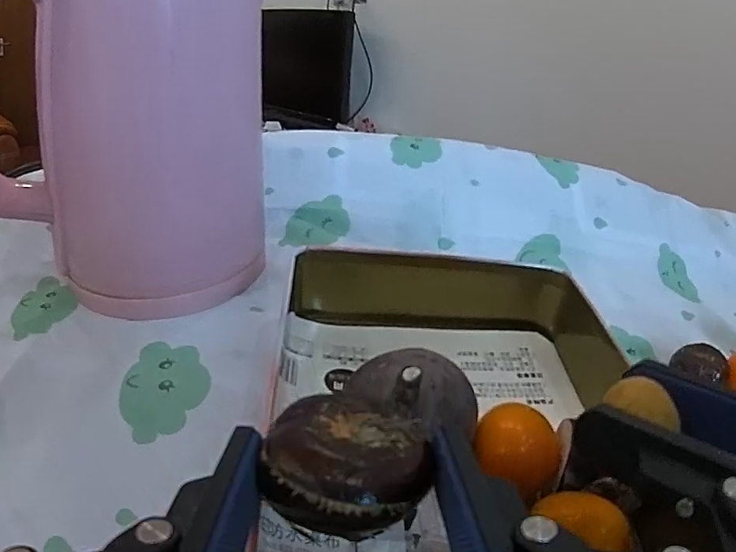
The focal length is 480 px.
The dark brown fruit located at (349, 469) has a width of 4 cm.
The estimated depth of the dark brown fruit located at (349, 469) from the camera is 10 cm.
